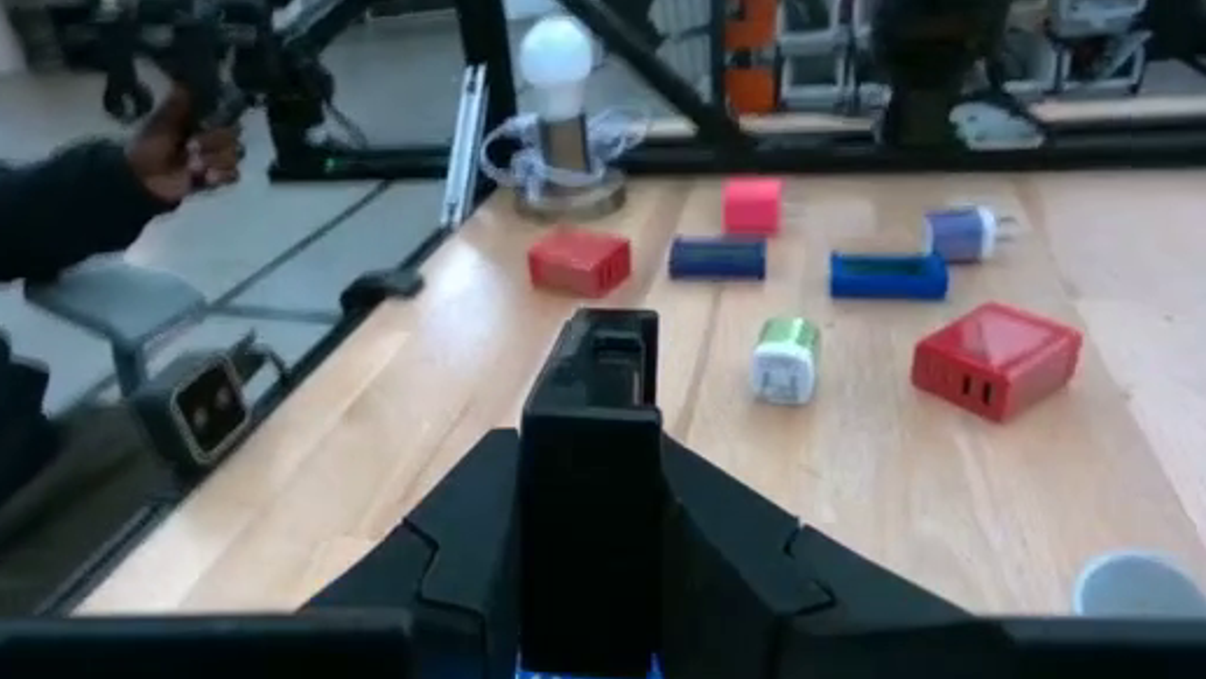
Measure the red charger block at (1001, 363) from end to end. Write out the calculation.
Real size ≈ 6.3 cm
Edges: (926, 338), (1063, 384)
Apparent size = √((1063 − 926)² + (384 − 338)²) = 145 px
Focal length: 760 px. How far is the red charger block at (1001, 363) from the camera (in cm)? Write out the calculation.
Distance = focal length × real size / apparent size = 760 × 6.3 / 145 = 33.0 cm
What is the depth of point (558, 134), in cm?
60.9
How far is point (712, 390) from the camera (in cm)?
39.0
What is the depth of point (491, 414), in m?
0.399
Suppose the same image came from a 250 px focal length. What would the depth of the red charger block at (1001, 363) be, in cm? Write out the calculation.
Distance = focal length × real size / apparent size = 250 × 6.3 / 145 = 10.9 cm
